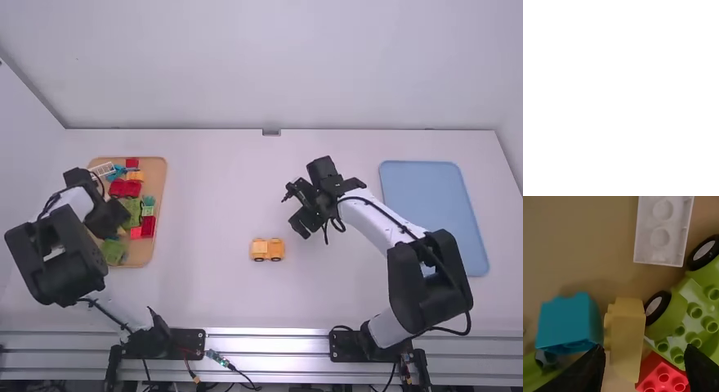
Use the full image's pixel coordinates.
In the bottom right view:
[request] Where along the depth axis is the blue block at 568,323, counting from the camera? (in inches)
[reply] 3.8 inches
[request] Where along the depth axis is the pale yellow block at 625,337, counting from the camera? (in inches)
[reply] 3.7 inches
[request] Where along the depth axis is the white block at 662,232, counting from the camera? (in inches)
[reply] 4.0 inches
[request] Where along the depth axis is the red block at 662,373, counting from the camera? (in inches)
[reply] 4.7 inches
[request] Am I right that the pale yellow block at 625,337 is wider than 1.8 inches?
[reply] no
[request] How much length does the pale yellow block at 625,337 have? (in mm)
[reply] 52 millimetres
